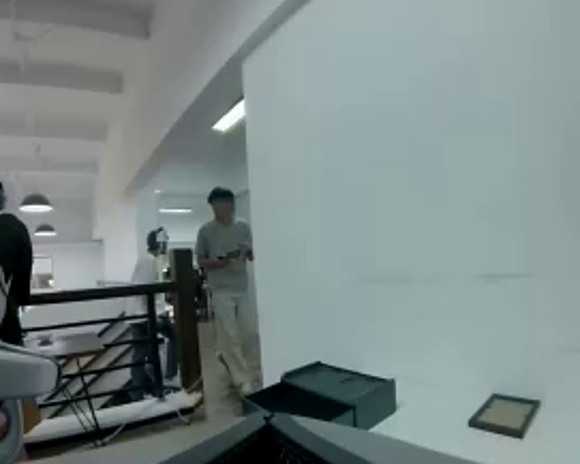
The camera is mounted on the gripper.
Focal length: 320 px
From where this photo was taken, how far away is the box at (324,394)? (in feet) 2.1 feet
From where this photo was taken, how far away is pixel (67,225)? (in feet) 16.3 feet
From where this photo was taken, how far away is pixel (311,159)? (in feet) 3.6 feet
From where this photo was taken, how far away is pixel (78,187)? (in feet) 16.5 feet
